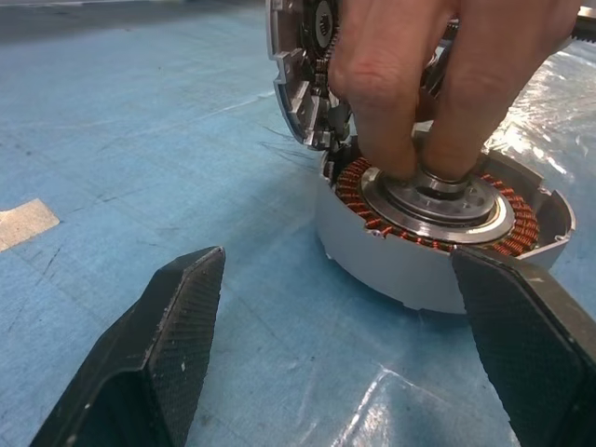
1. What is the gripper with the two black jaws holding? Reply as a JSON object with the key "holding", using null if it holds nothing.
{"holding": null}
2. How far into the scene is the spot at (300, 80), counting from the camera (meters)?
0.123
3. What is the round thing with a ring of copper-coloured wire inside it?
It looks like part of an electric motor, with wire coils set in a round grey housing.
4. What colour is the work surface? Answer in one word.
Blue
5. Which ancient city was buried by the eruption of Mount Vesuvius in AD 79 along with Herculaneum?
Pompeii
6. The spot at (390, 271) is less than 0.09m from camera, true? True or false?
False.
